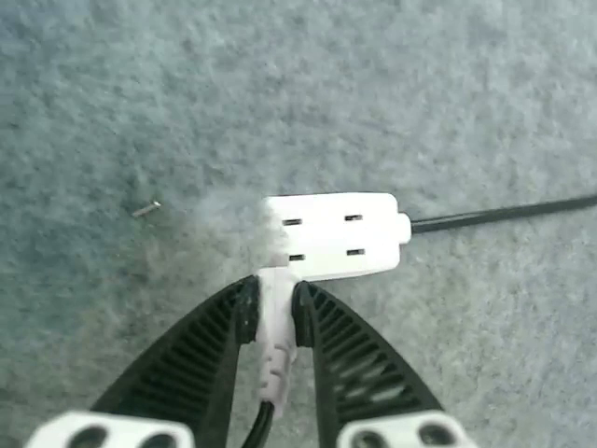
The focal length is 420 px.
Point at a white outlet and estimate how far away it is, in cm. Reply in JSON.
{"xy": [340, 235], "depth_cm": 14.7}
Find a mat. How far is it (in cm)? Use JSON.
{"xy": [465, 93], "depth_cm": 17.3}
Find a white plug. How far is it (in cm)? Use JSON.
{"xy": [276, 345], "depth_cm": 12.3}
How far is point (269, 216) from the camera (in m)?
0.153
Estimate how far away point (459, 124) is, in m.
0.175
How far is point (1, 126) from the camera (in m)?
0.128
